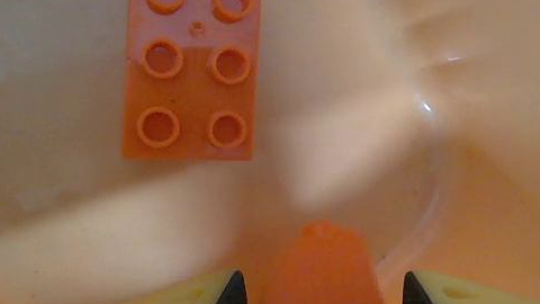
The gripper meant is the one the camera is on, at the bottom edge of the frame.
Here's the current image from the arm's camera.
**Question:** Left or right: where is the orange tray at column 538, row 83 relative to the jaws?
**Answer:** right

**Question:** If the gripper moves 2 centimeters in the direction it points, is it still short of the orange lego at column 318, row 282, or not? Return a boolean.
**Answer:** false

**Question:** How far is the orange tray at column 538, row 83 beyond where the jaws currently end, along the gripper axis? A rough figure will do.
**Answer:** ~3 centimeters

